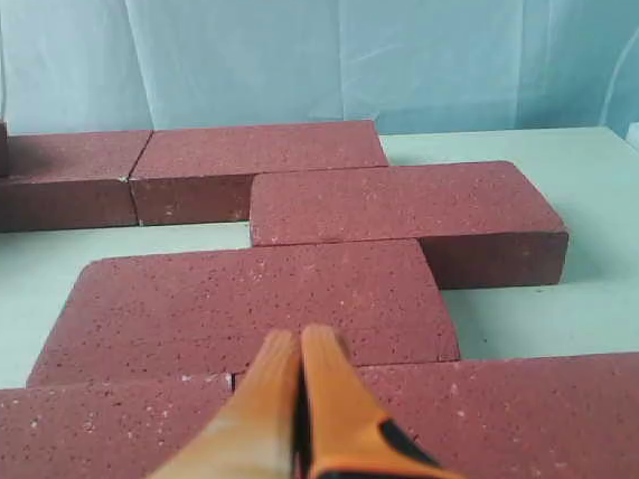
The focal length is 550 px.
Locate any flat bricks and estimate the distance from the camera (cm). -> column 253, row 302, 34.8 cm
